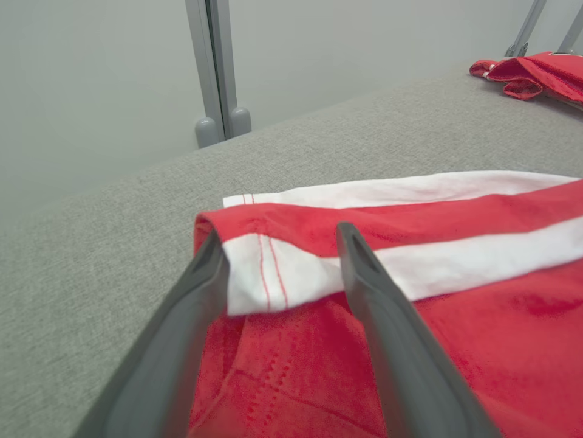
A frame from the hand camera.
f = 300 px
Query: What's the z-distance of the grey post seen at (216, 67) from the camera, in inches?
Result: 19 in
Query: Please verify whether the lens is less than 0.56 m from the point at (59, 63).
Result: yes
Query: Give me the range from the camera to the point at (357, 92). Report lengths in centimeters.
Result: 70 cm
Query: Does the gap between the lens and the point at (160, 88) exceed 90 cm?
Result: no
